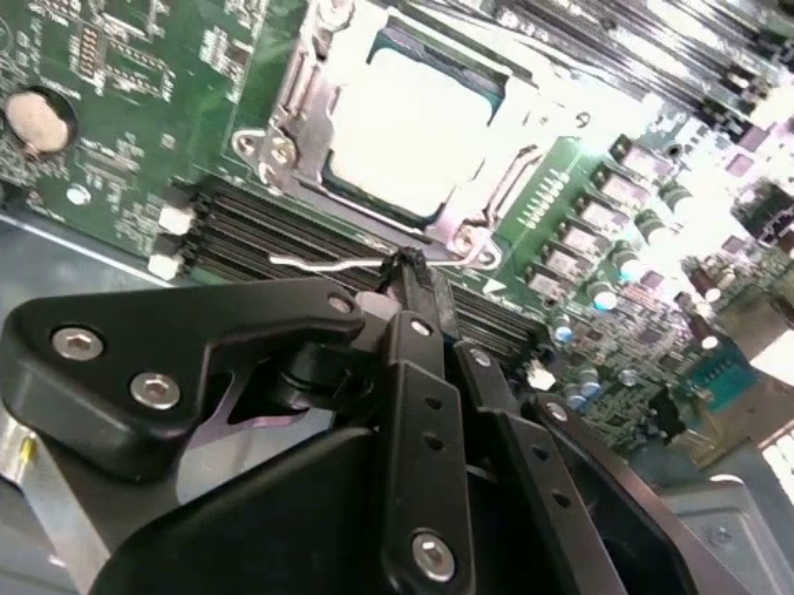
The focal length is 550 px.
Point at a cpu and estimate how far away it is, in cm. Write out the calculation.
Pixel: (411, 129)
Opposite edges: (338, 100), (474, 172)
Size in pixels = sqrt((474 - 338)^2 + (172 - 100)^2) = 154 px
Real size: about 4.9 cm
Distance from the camera = focal length * real size / size in pixels = 550 * 4.9 / 154 = 17.5 cm
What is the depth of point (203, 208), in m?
0.187
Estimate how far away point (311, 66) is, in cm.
16.4
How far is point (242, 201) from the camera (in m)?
0.196
